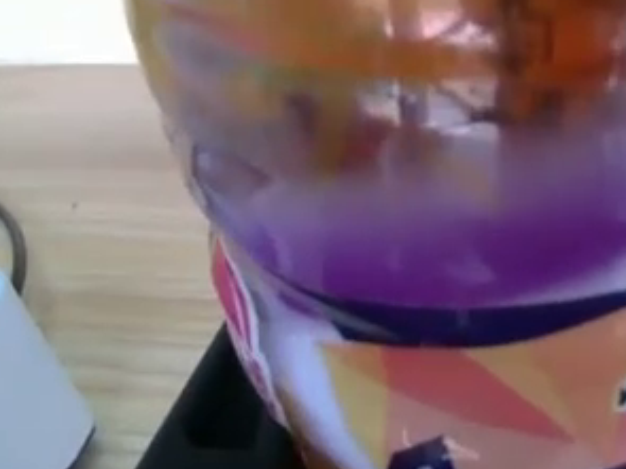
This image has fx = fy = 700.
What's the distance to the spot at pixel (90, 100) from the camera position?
The camera is 42.1 centimeters from the spot at pixel (90, 100).
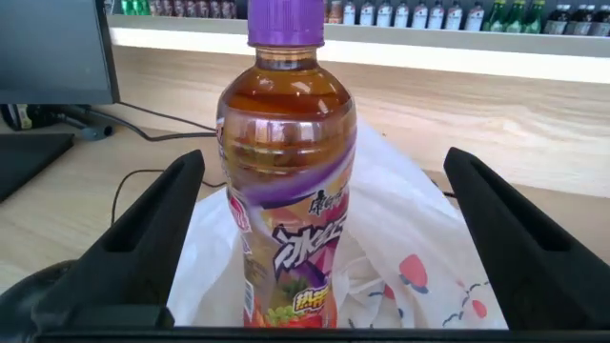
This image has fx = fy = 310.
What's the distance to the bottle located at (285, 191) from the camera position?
The camera is 11.7 centimeters from the bottle located at (285, 191).
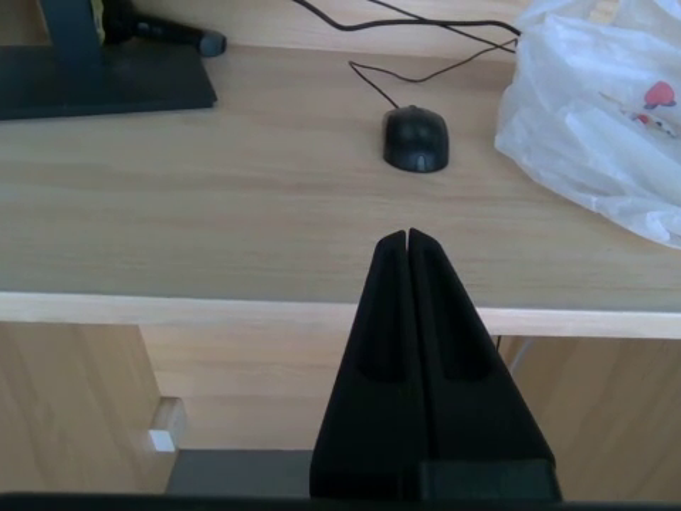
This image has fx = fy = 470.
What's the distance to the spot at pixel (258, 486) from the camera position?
The camera is 106.1 centimeters from the spot at pixel (258, 486).
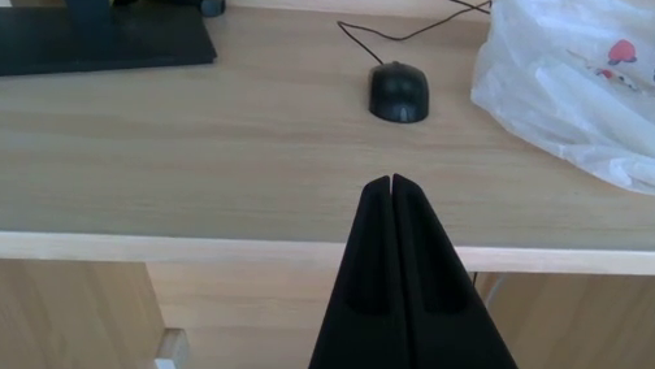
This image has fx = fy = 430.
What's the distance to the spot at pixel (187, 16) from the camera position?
The camera is 51.3 centimeters from the spot at pixel (187, 16).
